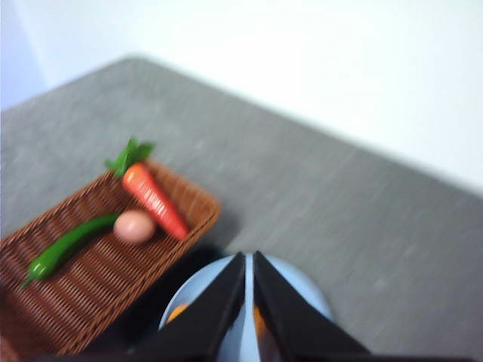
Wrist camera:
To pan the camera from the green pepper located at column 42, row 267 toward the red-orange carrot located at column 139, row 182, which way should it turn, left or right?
right
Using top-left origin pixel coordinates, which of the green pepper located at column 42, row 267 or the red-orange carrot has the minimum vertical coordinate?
the red-orange carrot
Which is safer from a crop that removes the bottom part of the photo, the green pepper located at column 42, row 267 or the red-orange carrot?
the red-orange carrot
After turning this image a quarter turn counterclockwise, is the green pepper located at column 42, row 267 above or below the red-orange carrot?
below
